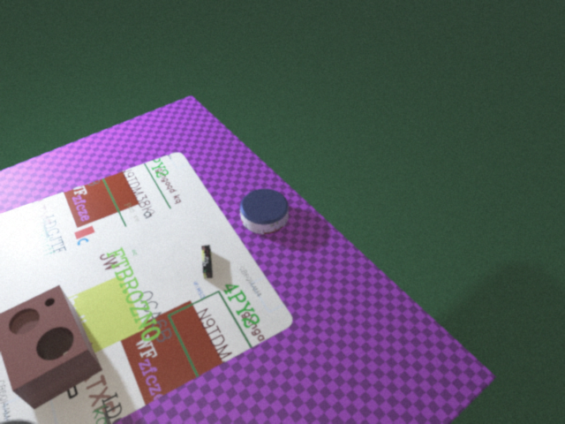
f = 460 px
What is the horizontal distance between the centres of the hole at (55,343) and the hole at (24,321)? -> About 6 centimetres
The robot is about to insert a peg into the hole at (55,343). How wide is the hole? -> About 5 centimetres
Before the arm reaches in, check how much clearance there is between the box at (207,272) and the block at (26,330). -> About 19 centimetres
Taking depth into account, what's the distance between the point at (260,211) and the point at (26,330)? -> About 39 centimetres
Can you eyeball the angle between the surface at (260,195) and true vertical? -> About 90°
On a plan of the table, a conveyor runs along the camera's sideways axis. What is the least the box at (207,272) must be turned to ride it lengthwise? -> About 81°
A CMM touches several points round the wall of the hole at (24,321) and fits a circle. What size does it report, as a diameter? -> About 4 centimetres
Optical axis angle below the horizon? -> About 49°
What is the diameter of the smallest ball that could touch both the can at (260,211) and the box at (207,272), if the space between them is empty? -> About 7 centimetres
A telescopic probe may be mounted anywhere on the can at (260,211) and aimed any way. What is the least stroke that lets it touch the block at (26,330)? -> About 30 centimetres
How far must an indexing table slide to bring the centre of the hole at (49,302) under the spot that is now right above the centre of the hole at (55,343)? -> About 7 centimetres
